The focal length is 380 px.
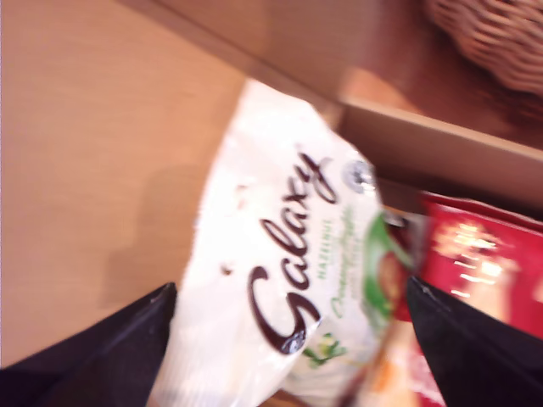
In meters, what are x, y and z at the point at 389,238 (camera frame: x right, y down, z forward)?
(0.048, 0.013, 0.167)

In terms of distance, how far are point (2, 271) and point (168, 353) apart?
6.7cm

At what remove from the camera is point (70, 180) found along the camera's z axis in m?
0.146

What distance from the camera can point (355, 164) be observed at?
166 mm

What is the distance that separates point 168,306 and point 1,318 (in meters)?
0.062

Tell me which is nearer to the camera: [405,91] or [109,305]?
[109,305]

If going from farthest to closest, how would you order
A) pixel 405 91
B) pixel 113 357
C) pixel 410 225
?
pixel 405 91
pixel 410 225
pixel 113 357

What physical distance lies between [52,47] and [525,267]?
23.0 cm

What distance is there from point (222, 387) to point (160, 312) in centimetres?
3.2

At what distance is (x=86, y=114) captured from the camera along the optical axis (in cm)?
15.2

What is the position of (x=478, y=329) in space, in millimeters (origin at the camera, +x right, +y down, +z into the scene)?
(48, 29, 93)

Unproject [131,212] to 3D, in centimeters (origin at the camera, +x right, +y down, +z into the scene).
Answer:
(-5.6, 0.2, 14.9)

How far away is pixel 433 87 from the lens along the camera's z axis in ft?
0.831

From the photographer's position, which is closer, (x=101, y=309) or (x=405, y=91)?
(x=101, y=309)

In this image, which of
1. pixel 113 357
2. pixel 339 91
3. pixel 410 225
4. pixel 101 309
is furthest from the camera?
pixel 410 225

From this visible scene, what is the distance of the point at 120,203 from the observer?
0.149 m

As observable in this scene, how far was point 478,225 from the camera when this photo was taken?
0.192 metres

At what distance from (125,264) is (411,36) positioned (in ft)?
0.779

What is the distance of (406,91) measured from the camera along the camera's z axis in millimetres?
254

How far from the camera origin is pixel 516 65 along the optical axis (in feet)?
0.688

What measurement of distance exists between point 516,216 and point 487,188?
20 mm

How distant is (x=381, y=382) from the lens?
189mm

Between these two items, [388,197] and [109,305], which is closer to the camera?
[109,305]
